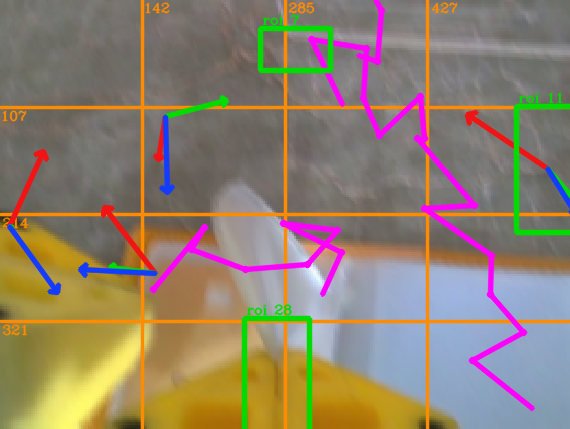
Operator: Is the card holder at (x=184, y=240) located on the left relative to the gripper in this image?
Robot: yes
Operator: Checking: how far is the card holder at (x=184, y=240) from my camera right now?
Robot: 15.8 centimetres
